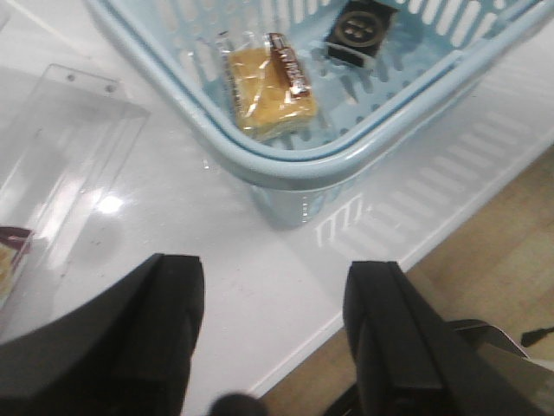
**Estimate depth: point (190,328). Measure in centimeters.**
The z-distance from the camera to point (190,328) is 9.8 centimeters.

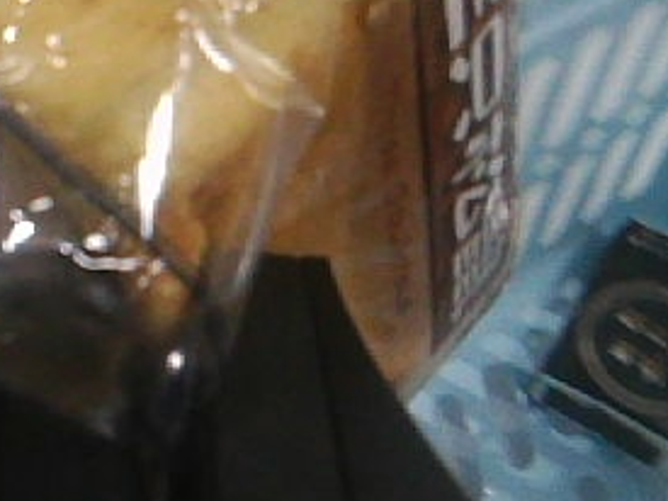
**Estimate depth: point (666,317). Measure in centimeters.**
The z-distance from the camera to point (666,317) is 43.6 centimeters.

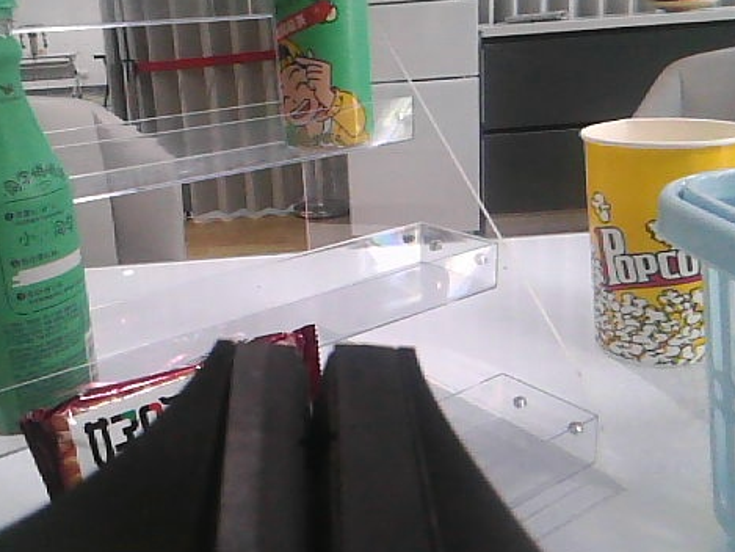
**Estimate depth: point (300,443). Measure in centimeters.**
The z-distance from the camera to point (300,443) is 9.3 centimeters.

